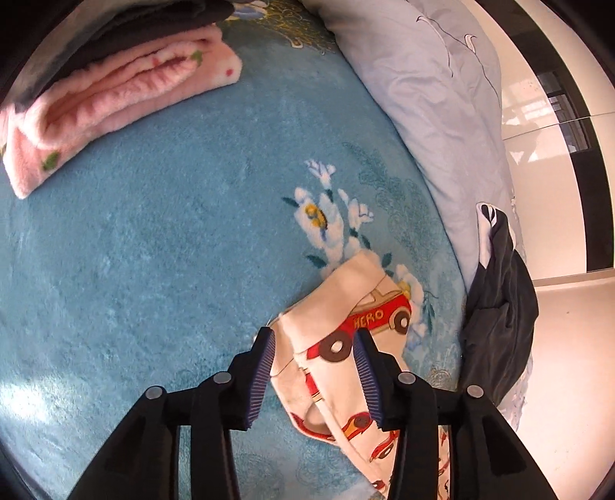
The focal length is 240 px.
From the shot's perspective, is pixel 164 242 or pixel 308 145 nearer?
pixel 164 242

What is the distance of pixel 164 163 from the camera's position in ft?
0.400

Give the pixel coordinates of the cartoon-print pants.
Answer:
(338,319)

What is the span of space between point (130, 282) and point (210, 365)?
0.225 feet

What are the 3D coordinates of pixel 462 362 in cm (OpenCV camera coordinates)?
(23.2, 14.6, 29.1)

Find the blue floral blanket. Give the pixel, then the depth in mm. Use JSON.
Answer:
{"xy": [173, 250], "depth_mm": 123}

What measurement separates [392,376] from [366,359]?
0.048ft

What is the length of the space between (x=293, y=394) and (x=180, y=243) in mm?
119

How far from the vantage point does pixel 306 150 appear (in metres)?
0.182

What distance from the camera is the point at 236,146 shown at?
0.150m

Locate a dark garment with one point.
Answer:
(496, 308)

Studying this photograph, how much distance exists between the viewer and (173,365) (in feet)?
0.375

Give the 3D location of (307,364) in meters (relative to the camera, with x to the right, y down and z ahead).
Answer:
(-0.002, 0.060, 0.138)

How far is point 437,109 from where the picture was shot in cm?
24.5

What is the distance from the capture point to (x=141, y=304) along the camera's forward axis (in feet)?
0.358

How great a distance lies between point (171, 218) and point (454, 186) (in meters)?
0.322

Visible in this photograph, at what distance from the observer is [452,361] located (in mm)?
274

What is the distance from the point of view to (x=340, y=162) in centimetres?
20.1

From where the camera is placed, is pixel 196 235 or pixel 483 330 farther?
pixel 483 330

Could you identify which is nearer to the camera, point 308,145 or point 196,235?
point 196,235
